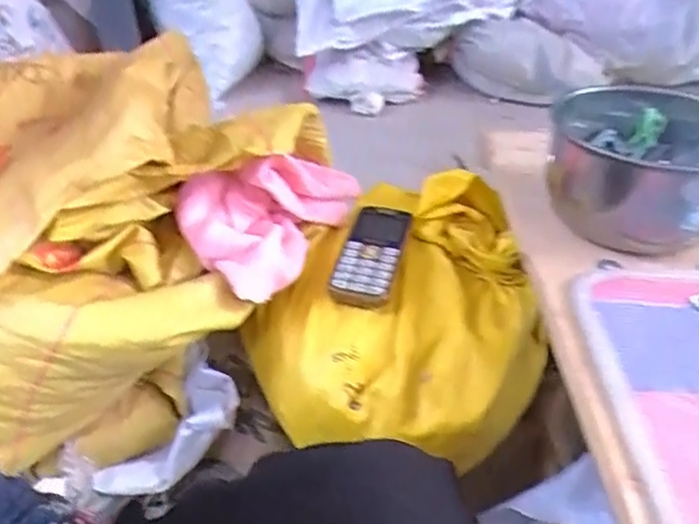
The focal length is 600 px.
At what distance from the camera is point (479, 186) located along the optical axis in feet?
1.97

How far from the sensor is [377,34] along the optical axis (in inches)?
62.21

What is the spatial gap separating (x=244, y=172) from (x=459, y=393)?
0.899ft

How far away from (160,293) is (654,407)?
15.56 inches

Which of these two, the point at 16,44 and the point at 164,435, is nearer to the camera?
the point at 164,435

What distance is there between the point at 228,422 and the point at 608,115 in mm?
493

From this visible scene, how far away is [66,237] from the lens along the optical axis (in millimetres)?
487

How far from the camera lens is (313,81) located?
1774 millimetres

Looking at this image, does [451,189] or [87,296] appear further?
[451,189]

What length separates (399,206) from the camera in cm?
63.8

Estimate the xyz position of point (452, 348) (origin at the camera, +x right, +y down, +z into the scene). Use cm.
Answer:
(8.7, 7.3, 50.4)

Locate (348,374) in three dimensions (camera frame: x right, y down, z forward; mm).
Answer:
(-1, 94, 495)

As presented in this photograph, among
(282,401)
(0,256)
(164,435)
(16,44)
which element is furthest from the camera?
(16,44)

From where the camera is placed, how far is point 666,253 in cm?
50.4

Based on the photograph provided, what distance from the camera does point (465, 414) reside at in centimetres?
47.7

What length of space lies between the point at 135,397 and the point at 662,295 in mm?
478

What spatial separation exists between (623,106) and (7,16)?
164.4cm

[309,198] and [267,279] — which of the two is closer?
[267,279]

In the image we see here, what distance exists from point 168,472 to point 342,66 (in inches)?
53.92

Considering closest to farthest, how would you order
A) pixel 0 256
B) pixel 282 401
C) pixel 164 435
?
pixel 0 256, pixel 282 401, pixel 164 435

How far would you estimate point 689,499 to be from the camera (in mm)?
315

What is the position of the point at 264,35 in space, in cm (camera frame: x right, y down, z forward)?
(-25.8, -68.4, 180.7)

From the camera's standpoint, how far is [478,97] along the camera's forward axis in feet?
6.54
